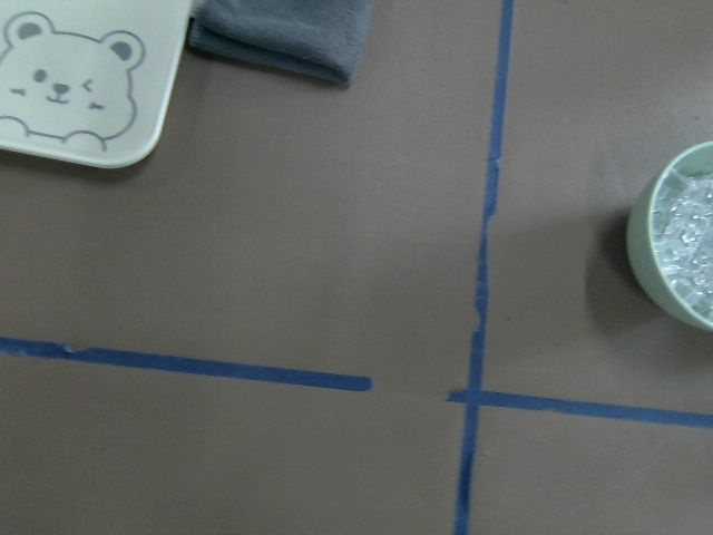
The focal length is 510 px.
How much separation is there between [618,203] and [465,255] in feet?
0.437

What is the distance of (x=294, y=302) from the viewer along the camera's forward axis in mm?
351

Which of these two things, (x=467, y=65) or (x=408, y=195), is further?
(x=467, y=65)

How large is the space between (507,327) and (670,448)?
0.489 ft

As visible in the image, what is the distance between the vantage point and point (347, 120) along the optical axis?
1.239 feet

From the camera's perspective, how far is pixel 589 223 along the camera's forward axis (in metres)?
0.393

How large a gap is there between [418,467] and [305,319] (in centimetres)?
12.4

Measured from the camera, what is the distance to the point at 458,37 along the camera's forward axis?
40.3cm

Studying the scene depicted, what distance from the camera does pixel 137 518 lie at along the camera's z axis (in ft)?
1.034

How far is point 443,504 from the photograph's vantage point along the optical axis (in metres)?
0.343

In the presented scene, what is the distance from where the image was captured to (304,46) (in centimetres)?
36.2

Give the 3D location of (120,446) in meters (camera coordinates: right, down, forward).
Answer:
(-0.148, 0.112, 0.320)

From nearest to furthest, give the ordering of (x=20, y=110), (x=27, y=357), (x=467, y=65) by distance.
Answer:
(x=27, y=357) → (x=20, y=110) → (x=467, y=65)

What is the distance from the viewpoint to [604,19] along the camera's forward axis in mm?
426

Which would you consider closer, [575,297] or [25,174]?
[25,174]

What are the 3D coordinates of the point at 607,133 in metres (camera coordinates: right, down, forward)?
(0.198, -0.105, 0.408)

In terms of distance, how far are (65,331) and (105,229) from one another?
0.070m

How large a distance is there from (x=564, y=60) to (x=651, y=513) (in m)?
0.346

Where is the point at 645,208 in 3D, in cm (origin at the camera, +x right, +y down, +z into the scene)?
(19.2, -3.8, 34.4)

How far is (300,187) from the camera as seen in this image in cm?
36.4

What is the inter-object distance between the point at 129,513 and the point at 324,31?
1.124 feet

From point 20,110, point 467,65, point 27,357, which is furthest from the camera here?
point 467,65
